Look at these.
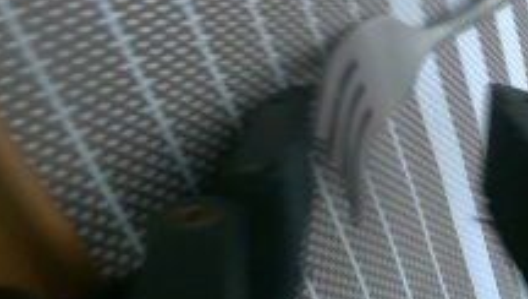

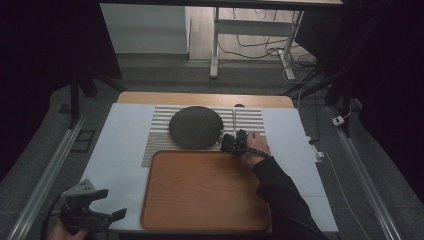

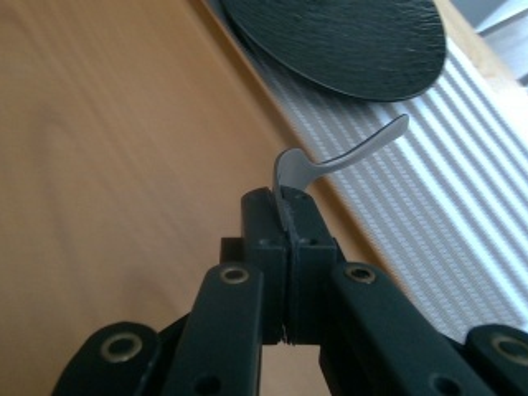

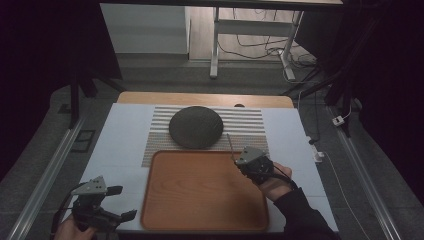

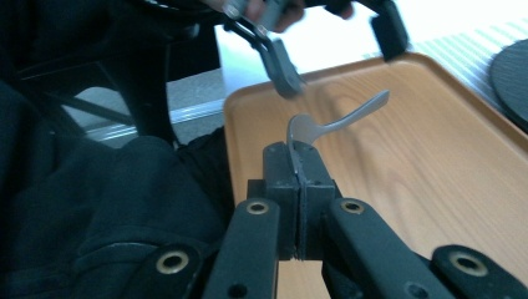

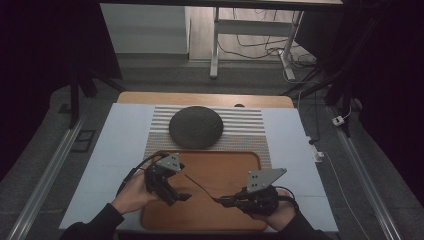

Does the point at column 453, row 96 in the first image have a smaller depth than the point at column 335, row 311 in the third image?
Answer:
No.
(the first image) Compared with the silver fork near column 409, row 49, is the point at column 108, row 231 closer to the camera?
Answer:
Yes.
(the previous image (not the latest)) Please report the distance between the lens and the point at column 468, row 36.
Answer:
Roughly 36.6 cm.
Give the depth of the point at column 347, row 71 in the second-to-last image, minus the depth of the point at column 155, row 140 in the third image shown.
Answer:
15.7 cm.
